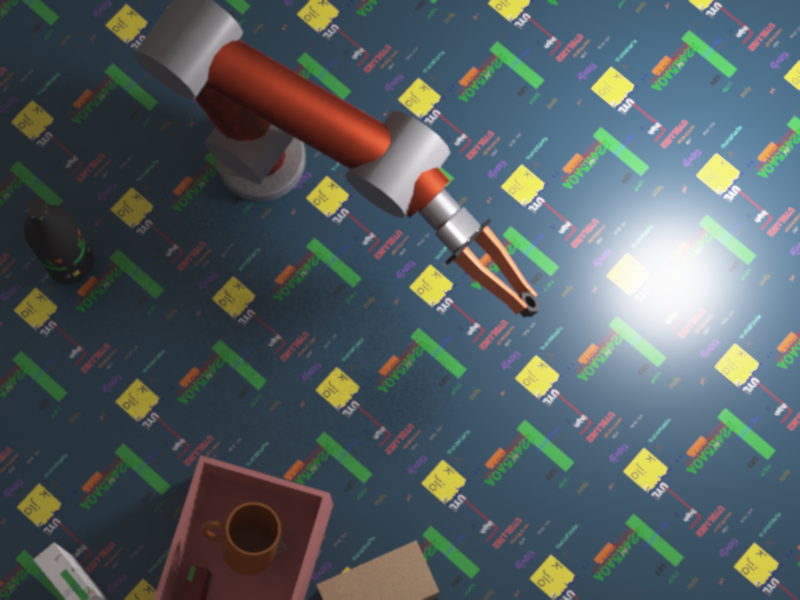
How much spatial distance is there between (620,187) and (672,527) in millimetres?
543

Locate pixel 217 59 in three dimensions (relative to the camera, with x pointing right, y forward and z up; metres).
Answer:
(-0.257, 2.962, 0.338)

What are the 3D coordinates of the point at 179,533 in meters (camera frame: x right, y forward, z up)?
(-0.323, 3.084, -0.342)

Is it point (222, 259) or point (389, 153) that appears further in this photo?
point (222, 259)

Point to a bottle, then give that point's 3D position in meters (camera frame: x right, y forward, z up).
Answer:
(57, 242), at (-0.504, 3.101, 0.085)

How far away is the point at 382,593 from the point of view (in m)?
3.12

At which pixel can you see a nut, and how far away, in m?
(529, 304), 3.106 m

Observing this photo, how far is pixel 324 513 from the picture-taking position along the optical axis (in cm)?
310.2

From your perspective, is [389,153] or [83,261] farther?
[83,261]

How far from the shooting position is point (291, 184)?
3.31 meters

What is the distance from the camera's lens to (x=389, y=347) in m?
3.27

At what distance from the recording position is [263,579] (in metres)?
3.18

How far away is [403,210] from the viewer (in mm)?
3051

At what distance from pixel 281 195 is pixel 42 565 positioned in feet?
2.30

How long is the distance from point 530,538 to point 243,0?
981 mm

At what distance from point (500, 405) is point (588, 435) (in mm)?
143

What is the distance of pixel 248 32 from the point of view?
3.39m

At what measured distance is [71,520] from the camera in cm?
321.0

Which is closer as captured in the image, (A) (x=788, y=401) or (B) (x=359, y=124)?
(B) (x=359, y=124)
